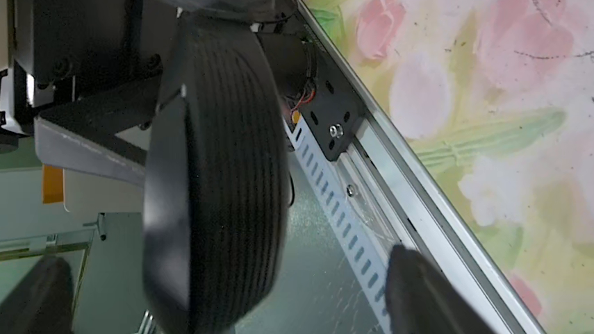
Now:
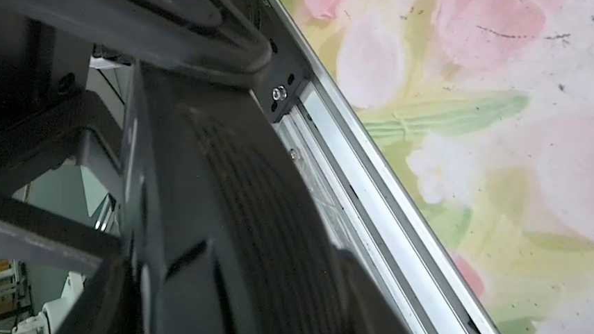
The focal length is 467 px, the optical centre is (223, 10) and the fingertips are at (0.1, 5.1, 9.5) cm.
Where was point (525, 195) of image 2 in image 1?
[571, 207]
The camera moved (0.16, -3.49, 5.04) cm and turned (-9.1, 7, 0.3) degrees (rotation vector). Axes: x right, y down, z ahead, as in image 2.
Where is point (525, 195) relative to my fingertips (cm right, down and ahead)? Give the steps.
Same point in image 1: (571, 207)
Lens distortion: small
Without the rotation = (571, 207) rotated by (9.1, -7, -0.3) degrees = (476, 112)
Shift in y = 112 − 195 = -83 px
Pixels from centre = 112 − 10 = 102 px
Depth = (focal length × move down − pixels from centre × move ahead) / shift = (467 × (-3.49) − 102 × 5.04) / (-83) = (-1629.83 − 514.08) / (-83) = -2143.91 / (-83) = 25.8 cm
Right of the camera ≈ 16.7 cm
Down from the camera ≈ 9.5 cm
From the fingertips = (right, down, depth) − fingertips = (16.7, 9.5, 25.8) − (0.1, 5.1, 9.5) = (16.6, 4.4, 16.3) cm
Between the fingers? no
